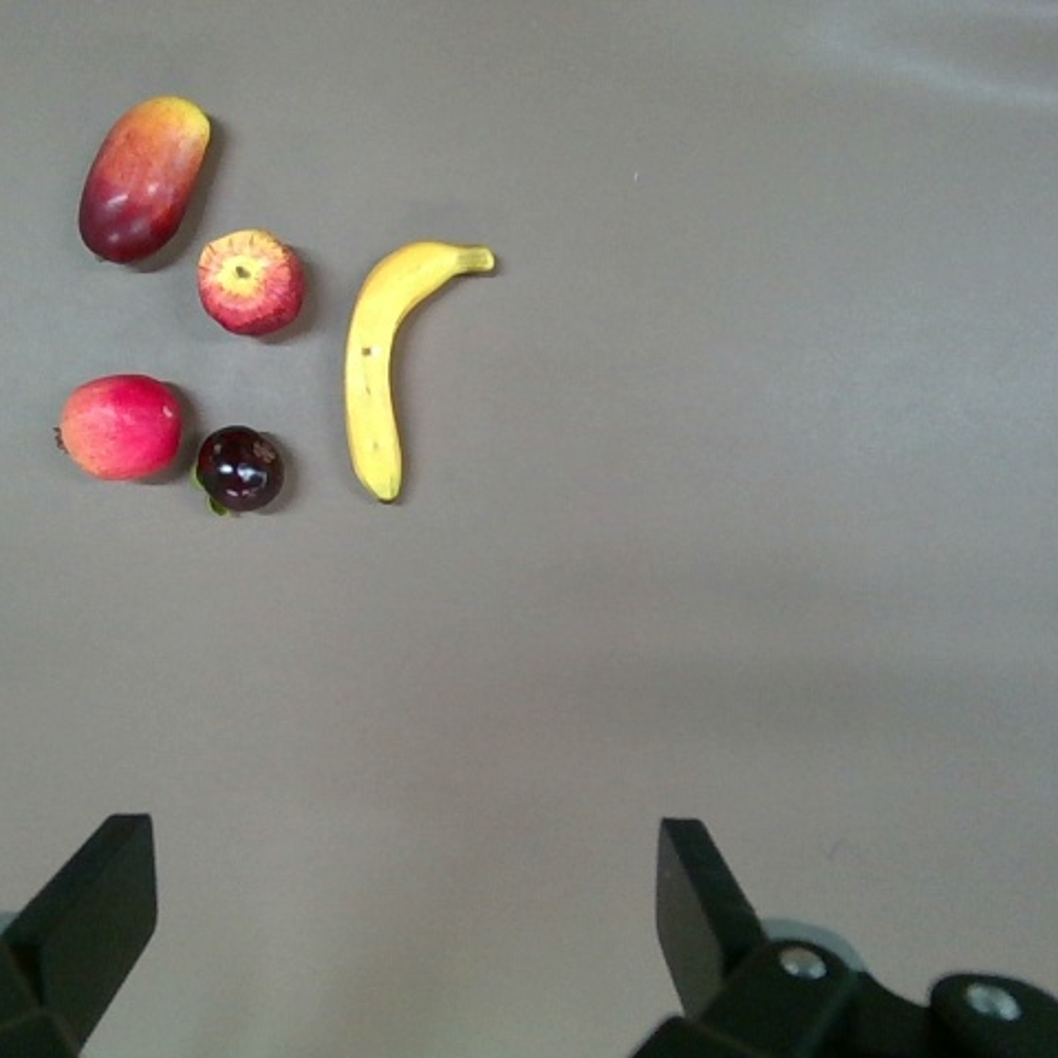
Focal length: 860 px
Width of the dark purple fruit @ (239, 472) greater than 30 millimeters? (yes/no) Yes
Compute the norm of the vector from the banana @ (415, 270) to the dark purple fruit @ (239, 472). Report lengths in millimetres. It comes to 185 millimeters.
